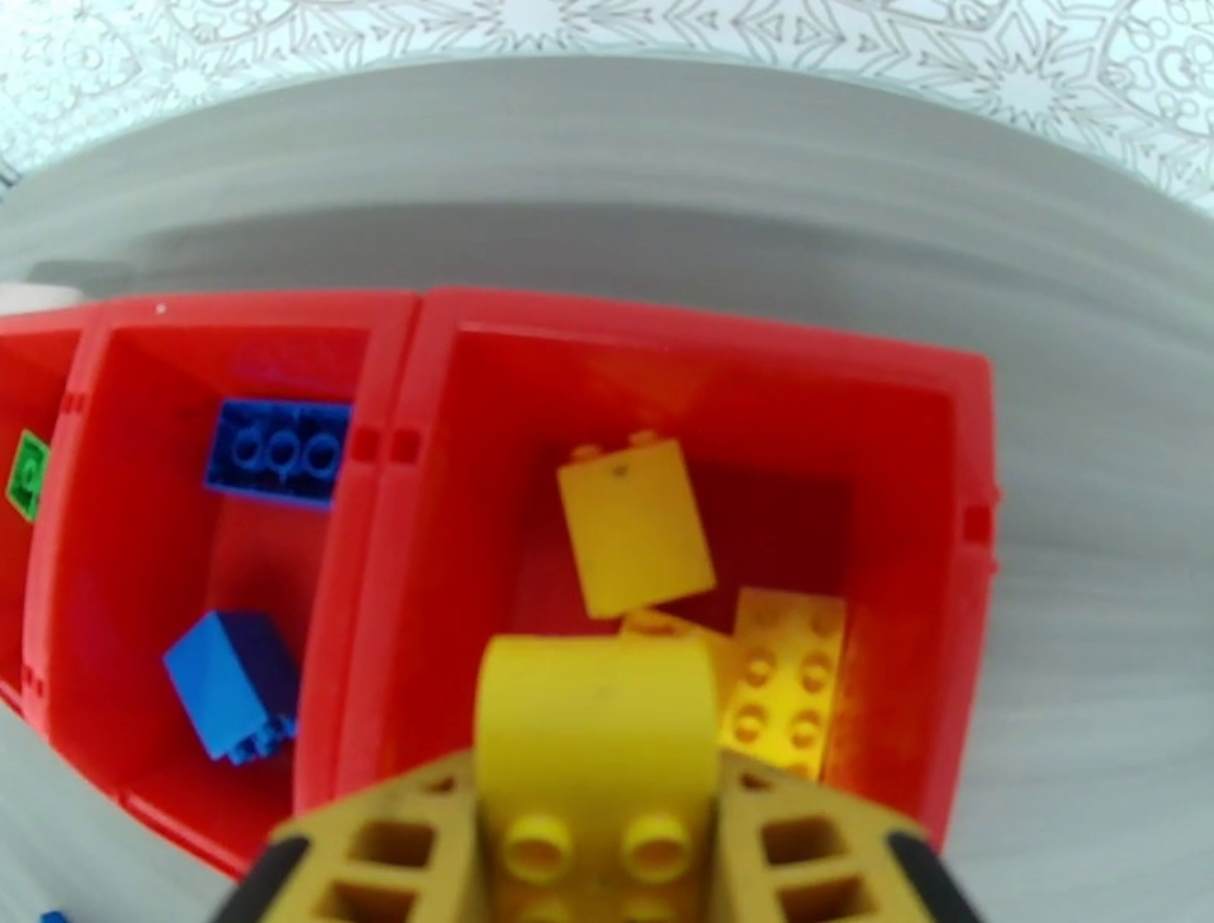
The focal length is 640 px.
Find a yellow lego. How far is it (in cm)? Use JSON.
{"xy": [630, 501], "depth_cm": 15.6}
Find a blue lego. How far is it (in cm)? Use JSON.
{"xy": [234, 674], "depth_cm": 15.8}
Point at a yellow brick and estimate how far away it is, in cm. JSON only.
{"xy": [642, 620], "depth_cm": 15.7}
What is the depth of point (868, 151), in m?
0.211
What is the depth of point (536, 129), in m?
0.232
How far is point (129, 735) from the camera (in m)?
0.152
